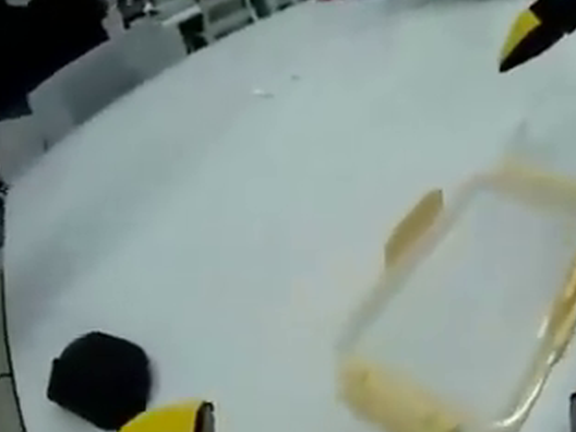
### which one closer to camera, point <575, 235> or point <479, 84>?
point <575, 235>

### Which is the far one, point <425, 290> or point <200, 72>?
point <200, 72>

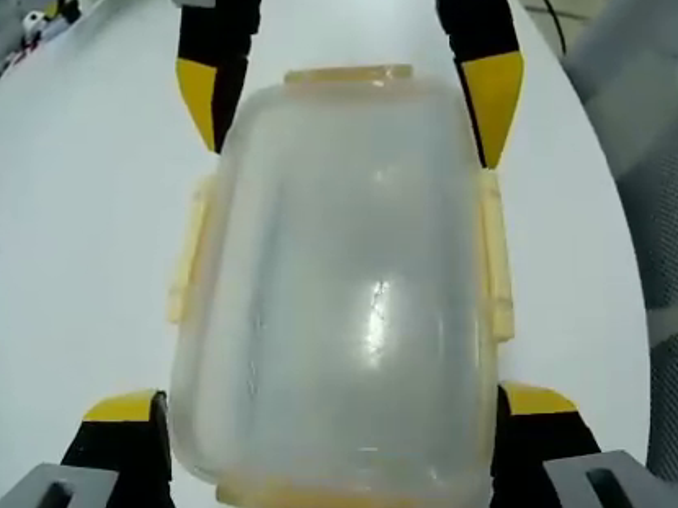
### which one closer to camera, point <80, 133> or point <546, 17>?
point <80, 133>

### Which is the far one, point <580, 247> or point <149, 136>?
point <149, 136>

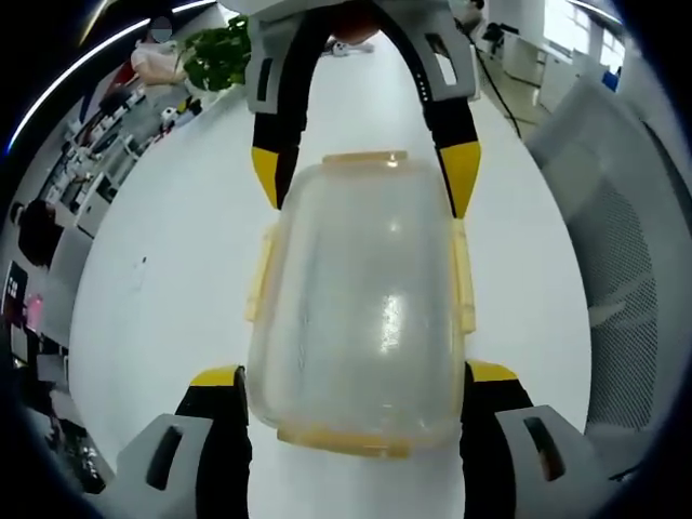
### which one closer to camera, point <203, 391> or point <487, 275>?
point <203, 391>

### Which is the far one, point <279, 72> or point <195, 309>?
point <195, 309>

